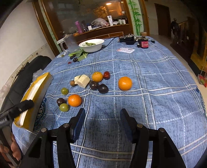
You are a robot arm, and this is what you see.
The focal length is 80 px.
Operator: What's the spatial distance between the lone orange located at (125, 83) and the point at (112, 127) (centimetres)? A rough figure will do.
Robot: around 10 cm
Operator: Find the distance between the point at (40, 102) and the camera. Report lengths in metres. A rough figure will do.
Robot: around 0.25 m
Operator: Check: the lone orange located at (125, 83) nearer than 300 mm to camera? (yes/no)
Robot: yes
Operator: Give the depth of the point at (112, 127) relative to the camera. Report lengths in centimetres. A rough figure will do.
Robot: around 14 cm
